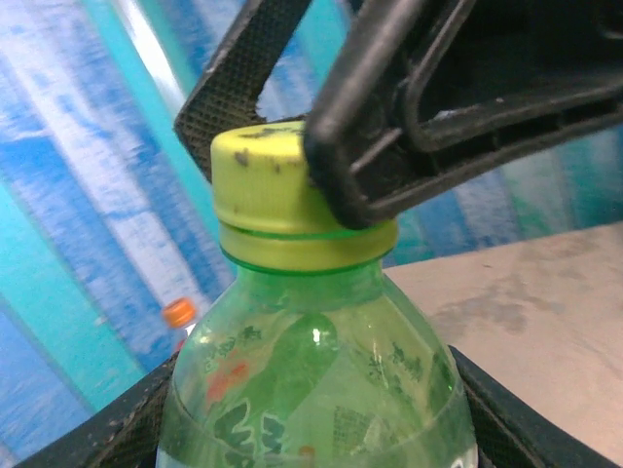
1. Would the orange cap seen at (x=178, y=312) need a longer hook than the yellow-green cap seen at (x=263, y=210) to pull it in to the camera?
yes
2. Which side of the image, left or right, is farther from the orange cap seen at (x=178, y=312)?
right
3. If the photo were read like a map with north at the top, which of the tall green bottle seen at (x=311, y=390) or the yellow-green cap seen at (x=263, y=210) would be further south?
the tall green bottle
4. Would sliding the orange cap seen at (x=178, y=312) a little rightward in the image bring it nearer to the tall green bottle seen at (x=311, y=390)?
yes
